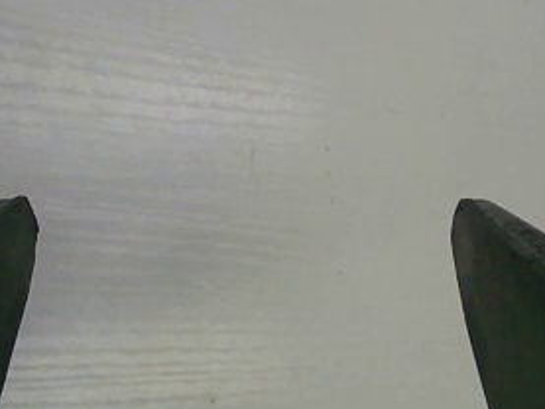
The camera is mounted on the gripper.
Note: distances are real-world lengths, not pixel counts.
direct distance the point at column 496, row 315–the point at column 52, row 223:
12.6 centimeters
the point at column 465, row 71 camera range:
30.3 centimeters
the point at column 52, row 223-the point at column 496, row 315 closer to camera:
the point at column 496, row 315
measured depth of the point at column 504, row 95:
31.9 centimeters
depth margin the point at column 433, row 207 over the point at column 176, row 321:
6.4 centimeters
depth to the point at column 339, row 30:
26.4 centimeters
